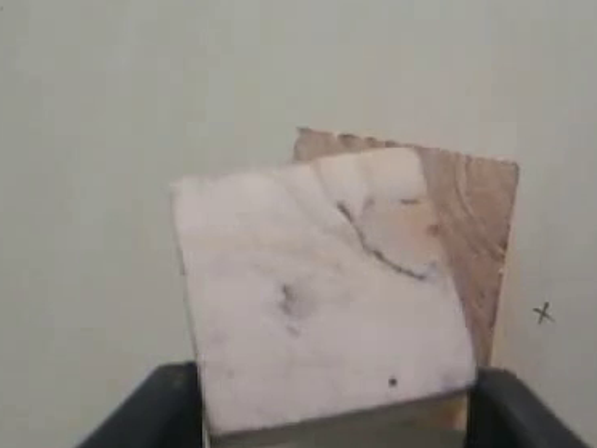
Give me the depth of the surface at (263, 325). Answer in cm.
11.5 centimeters
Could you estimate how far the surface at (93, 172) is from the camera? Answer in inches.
14.8 inches
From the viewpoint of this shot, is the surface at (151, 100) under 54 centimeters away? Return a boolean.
true
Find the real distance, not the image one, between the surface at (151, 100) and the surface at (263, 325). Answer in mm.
279 millimeters
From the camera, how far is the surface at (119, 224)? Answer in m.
0.371 meters
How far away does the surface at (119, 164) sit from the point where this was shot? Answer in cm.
37.5 centimeters
